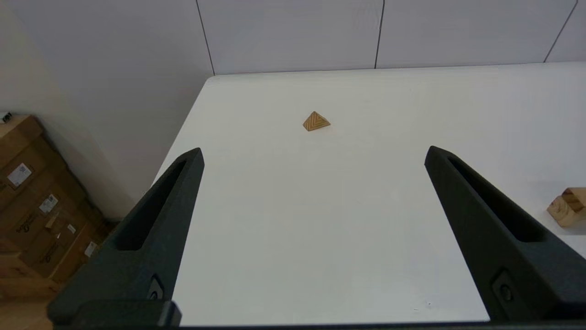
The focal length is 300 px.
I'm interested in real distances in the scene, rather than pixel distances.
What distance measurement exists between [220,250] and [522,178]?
1.479 feet

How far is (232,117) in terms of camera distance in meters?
0.580

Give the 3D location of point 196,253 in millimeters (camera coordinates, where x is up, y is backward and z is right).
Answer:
(-104, -361, -124)

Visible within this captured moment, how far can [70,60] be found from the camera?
2.364 ft

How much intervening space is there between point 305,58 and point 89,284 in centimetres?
70.7

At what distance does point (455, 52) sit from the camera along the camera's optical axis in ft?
2.315

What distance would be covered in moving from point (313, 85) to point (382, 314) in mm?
501

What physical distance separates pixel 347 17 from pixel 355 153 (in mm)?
341

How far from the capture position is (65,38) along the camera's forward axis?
0.682 meters

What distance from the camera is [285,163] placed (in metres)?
0.479

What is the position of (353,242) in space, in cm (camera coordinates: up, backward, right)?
(-9.1, -37.0, 7.0)

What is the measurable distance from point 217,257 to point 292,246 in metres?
0.092

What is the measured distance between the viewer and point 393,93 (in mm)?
635

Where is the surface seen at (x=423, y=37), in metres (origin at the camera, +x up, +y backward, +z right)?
(0.304, -0.680, 0.291)

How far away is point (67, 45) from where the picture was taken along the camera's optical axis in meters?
0.695

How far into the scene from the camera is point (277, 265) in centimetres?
34.8

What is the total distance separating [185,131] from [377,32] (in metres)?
0.472

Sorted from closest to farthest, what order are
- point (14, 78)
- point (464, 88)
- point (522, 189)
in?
1. point (522, 189)
2. point (464, 88)
3. point (14, 78)

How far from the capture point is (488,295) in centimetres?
8.3

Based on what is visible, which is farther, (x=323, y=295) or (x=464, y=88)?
(x=464, y=88)

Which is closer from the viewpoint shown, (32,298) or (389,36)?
(389,36)

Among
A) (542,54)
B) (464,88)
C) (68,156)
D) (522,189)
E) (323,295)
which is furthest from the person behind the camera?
(68,156)

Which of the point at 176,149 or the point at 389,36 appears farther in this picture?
the point at 389,36
